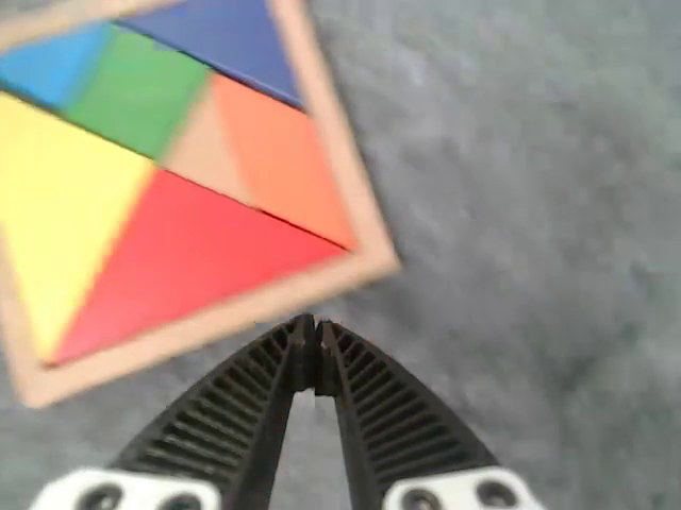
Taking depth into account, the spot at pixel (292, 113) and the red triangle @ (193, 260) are 57 mm apart.
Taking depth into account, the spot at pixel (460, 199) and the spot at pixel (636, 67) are 84 mm apart.
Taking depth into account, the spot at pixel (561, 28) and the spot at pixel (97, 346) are 192 mm apart.
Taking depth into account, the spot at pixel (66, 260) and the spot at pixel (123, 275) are 17 mm apart.
